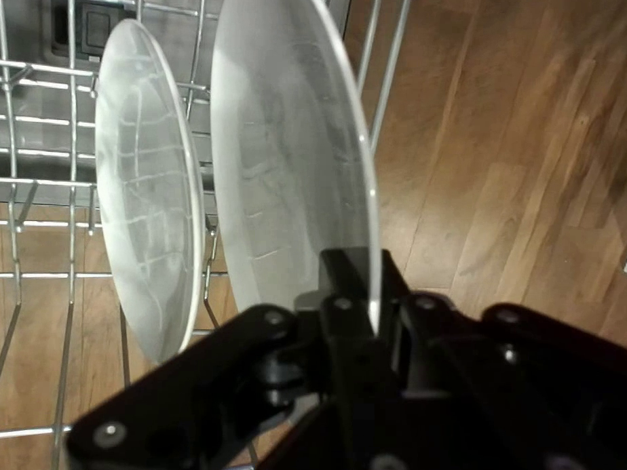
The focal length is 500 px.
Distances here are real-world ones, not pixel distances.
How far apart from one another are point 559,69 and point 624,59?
7.12 inches

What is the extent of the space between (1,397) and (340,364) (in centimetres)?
121.8

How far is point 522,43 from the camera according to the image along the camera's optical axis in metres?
1.136

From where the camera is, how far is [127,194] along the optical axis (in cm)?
33.6

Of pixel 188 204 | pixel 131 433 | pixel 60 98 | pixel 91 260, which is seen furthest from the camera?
pixel 91 260

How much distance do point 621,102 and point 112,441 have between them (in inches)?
58.70

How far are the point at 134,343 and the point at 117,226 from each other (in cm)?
82.5

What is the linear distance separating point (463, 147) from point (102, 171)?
978mm

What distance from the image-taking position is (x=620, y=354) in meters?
0.113

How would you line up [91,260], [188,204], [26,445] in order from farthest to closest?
[26,445]
[91,260]
[188,204]

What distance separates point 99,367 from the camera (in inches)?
42.78

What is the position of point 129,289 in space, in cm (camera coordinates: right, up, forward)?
(-13.0, -3.8, 34.1)

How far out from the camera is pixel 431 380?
0.371 ft

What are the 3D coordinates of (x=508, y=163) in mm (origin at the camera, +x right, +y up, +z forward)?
(468, 172, 1252)

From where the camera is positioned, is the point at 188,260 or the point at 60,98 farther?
the point at 60,98

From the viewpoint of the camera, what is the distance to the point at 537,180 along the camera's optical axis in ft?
4.273

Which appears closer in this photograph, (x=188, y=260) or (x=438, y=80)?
(x=188, y=260)

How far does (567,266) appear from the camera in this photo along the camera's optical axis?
1462mm

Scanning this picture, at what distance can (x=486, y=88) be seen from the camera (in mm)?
1149

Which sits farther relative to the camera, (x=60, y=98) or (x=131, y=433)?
(x=60, y=98)

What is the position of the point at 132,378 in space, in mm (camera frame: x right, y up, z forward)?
(-426, -339, 1138)

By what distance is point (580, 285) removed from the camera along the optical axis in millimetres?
1510

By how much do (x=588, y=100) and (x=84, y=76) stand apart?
4.110ft
